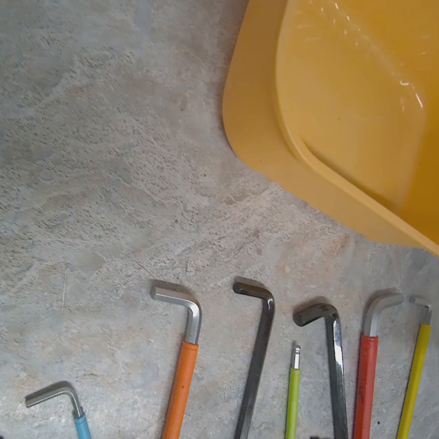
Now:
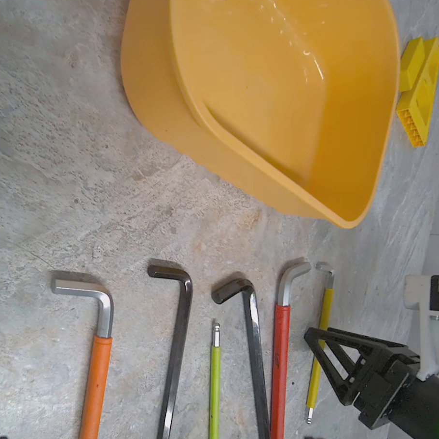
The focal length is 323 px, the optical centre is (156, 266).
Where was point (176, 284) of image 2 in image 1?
[259, 302]
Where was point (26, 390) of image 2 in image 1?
[124, 380]
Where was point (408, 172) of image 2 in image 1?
out of view
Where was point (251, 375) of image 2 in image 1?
[330, 405]
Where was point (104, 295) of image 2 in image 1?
[194, 305]
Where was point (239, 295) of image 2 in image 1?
[321, 320]
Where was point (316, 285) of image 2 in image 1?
[410, 319]
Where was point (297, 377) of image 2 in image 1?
[384, 417]
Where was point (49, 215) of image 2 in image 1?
[154, 232]
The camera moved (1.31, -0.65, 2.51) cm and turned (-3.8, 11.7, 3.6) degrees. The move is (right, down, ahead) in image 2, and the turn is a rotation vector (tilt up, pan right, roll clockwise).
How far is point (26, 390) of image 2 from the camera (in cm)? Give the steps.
In image 1: (124, 380)
Lens distortion: small, but non-square pixels can throw off triangulation
Depth ≈ 18.2 cm
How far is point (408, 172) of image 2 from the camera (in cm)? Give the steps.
In image 1: out of view, so can't triangulate
Depth ≈ 50.9 cm
